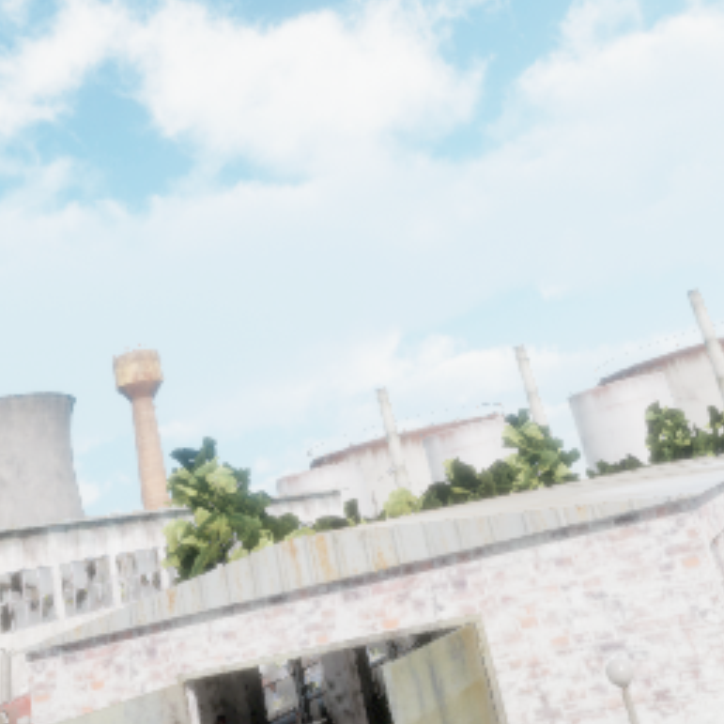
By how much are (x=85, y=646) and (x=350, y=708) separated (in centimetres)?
642

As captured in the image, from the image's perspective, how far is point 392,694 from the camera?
12067 millimetres

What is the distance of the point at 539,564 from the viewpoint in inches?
550

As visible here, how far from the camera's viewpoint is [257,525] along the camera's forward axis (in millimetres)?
31618

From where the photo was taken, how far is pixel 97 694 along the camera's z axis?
57.3ft

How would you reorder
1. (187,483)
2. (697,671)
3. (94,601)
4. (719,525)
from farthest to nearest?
(94,601) → (187,483) → (719,525) → (697,671)

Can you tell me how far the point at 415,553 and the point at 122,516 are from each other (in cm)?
4081

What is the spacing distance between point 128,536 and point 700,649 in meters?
44.0

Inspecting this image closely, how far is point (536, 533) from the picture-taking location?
14016 millimetres

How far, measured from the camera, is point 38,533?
47.2m

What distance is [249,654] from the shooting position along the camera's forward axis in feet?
52.8

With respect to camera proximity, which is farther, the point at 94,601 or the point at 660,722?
the point at 94,601

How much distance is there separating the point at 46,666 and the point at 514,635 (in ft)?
30.1

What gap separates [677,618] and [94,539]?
42.2 metres

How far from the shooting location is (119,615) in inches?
672

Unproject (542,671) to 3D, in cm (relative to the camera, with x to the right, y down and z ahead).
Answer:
(263, 437, 1388)

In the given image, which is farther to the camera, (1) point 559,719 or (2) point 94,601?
(2) point 94,601

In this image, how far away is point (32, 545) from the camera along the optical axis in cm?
4670

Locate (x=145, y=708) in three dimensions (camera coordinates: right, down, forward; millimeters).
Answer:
(-3555, 5560, 16055)

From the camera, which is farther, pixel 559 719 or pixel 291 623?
pixel 291 623

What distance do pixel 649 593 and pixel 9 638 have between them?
125 ft

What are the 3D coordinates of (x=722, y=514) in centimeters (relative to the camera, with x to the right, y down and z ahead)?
(630, 254, 1617)

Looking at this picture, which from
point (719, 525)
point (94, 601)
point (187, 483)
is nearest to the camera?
point (719, 525)
